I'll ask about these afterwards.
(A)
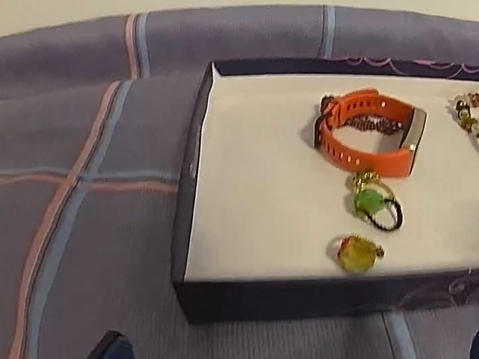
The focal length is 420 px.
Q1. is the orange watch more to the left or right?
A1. right

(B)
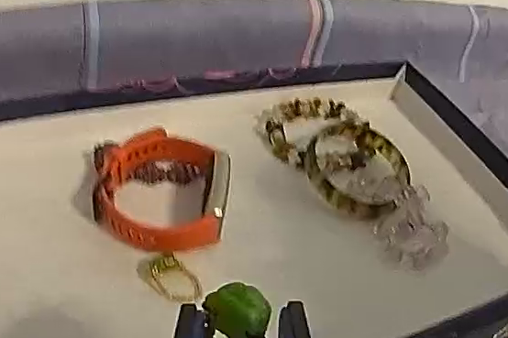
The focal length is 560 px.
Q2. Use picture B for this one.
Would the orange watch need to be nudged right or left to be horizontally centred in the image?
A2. right

